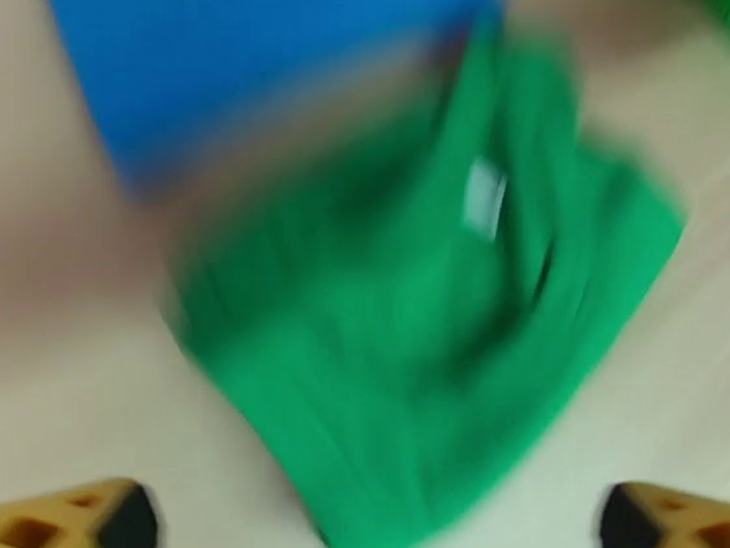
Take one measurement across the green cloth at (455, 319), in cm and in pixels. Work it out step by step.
Physical span ~ 15.6 cm
Edges: (331, 158), (541, 431)
Apparent span = sqrt((541 - 331)**2 + (431 - 158)**2) = 344 px
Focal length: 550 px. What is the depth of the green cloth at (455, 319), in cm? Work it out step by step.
Distance from the camera = focal length * physical span / apparent span = 550 * 15.6 / 344 = 24.9 cm
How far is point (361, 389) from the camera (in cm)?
21.8
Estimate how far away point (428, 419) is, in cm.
22.6
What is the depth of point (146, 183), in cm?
24.0
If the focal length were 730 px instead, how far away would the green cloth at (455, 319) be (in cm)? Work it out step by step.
Distance from the camera = focal length * physical span / apparent span = 730 * 15.6 / 344 = 33.1 cm
